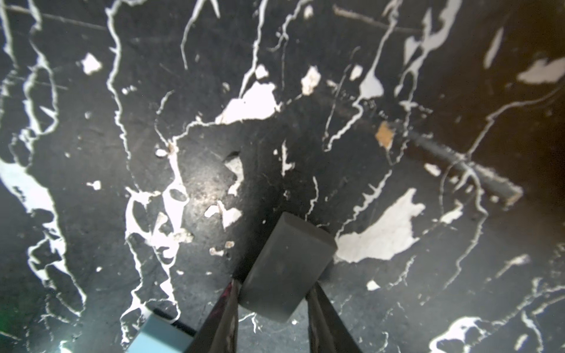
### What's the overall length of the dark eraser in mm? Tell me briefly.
It's 46 mm long.

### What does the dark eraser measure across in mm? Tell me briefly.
My estimate is 27 mm.

